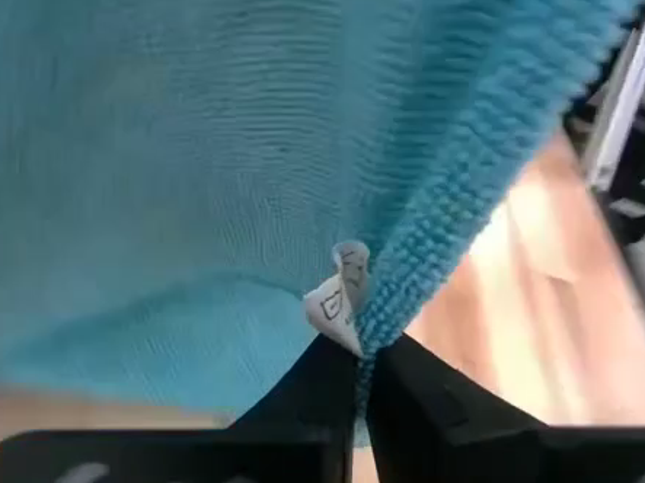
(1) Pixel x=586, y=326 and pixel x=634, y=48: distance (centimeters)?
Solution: About 26.8 centimeters
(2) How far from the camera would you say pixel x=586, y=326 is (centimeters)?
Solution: About 29.4 centimeters
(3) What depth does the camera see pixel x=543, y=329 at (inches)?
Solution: About 10.8 inches
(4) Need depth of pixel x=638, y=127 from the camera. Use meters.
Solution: About 0.495 meters
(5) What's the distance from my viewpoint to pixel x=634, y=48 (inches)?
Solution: About 16.2 inches
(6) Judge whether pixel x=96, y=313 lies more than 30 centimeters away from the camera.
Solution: No
